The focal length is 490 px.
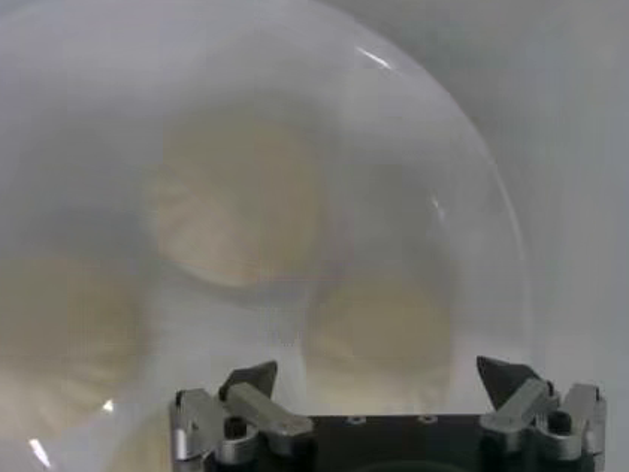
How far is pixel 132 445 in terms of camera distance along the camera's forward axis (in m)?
0.237

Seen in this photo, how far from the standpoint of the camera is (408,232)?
0.258 meters

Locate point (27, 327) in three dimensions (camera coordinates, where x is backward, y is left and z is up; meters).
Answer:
(-0.230, 0.128, -0.041)

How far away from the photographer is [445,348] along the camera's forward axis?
0.852ft

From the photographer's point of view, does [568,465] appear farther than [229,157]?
No

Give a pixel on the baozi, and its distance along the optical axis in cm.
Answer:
[235,197], 24.6 cm

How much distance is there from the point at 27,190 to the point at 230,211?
8.8 centimetres

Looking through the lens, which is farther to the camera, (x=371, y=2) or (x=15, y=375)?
(x=371, y=2)

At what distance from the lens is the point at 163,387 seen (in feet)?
0.788

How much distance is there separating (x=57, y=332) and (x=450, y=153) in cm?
20.6

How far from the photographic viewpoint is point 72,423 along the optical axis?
233 millimetres

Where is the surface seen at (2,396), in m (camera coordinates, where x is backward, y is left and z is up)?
(-0.227, 0.139, -0.072)

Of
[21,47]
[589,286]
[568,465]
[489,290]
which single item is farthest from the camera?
[589,286]

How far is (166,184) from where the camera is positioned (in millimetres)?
241

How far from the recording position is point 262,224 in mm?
248

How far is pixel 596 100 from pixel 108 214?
0.278 metres

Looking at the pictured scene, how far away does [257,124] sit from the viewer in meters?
0.246

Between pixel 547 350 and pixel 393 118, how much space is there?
16.3 cm
